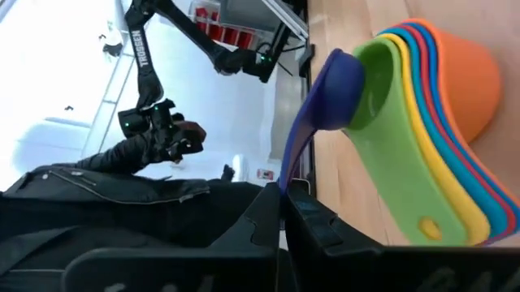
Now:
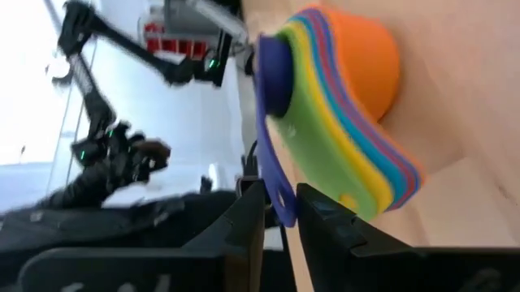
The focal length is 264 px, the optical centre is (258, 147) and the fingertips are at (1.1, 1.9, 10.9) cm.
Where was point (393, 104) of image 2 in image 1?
[486, 129]
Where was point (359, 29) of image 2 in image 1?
[461, 52]
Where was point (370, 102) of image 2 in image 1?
[461, 125]
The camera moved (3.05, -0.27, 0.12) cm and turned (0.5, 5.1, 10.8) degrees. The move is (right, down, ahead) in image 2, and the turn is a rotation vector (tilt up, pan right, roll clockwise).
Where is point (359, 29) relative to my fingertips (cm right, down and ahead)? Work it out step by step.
In image 1: (461, 52)
Lens distortion: small
Corrected for the turn = (461, 52) rotated by (-0.5, -5.1, -10.8) degrees = (406, 28)
Parallax in x = 406 - 359 = 47 px
Pixels from centre = 406 - 258 = 148 px
Depth = (focal length × move right - pixels from centre × move ahead) / parallax = (264 × 3.05 - 148 × 0.12) / 47 = (805.2 - 17.76) / 47 = 787.44 / 47 = 16.8 cm
Right of the camera ≈ 6.5 cm
Down from the camera ≈ -7.6 cm
From the fingertips = (right, down, depth) - fingertips = (6.5, -7.6, 16.8) - (1.1, 1.9, 10.9) = (5.4, -9.5, 5.9) cm
Between the fingers? no
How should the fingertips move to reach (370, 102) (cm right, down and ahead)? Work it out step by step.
In image 1: (461, 125)
Lens distortion: small
Corrected for the turn = (461, 125) rotated by (-0.5, -5.1, -10.8) degrees = (419, 95)
Parallax in x = 419 - 370 = 49 px
Pixels from centre = 419 - 258 = 161 px
Depth = (focal length × move right - pixels from centre × move ahead) / parallax = (264 × 3.05 - 161 × 0.12) / 49 = (805.2 - 19.32) / 49 = 785.88 / 49 = 16.0 cm
Right of the camera = (x - centre x) × depth / focal length = (370 - 258) × 16.0 / 264 = 6.8 cm
Down from the camera = (y - centre y) × depth / focal length = (102 - 147) × 16.0 / 264 = -2.7 cm
From the fingertips = (right, down, depth) - fingertips = (6.8, -2.7, 16.0) - (1.1, 1.9, 10.9) = (5.7, -4.6, 5.1) cm
Between the fingers? no
